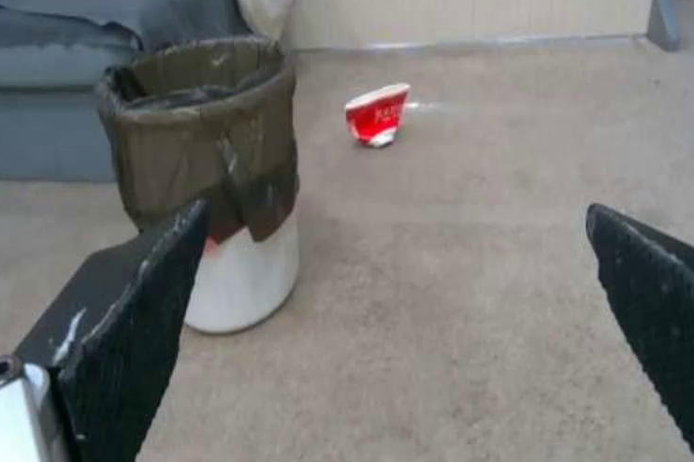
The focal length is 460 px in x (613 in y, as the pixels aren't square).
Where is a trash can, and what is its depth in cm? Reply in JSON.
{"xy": [197, 115], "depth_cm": 48.8}
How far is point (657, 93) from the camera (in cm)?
108.6
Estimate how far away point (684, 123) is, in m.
0.959
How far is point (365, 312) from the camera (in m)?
0.630
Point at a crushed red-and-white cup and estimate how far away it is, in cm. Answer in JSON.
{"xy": [372, 112], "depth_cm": 99.3}
